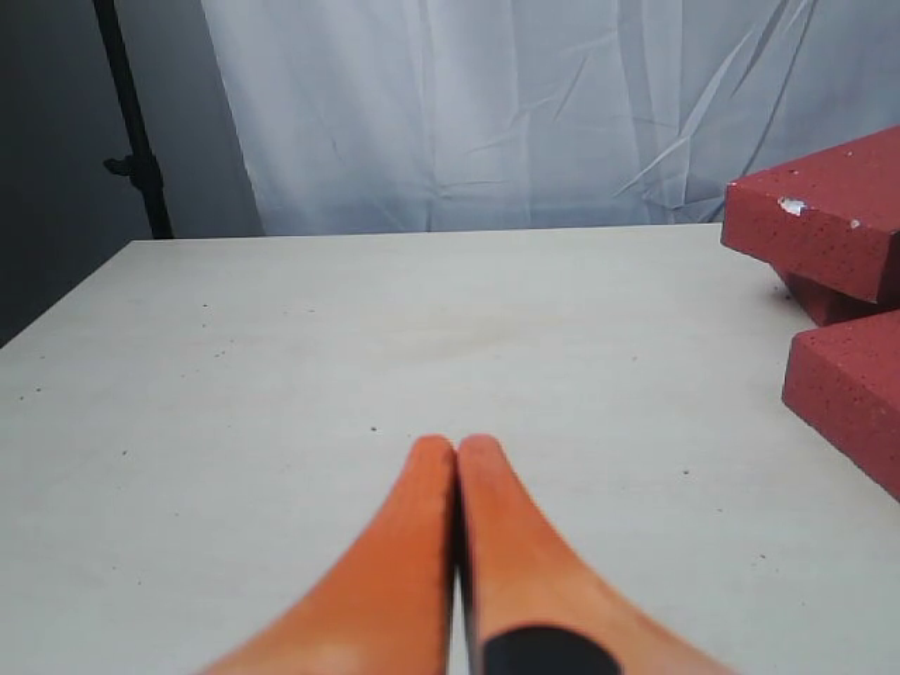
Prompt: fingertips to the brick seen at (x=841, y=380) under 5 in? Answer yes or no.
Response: No

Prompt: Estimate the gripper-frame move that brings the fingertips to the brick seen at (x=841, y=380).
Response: Right by 8.2 in; down by 3.8 in; forward by 9.2 in

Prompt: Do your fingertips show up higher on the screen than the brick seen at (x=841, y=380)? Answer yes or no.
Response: No

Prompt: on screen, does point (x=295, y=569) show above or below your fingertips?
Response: Below

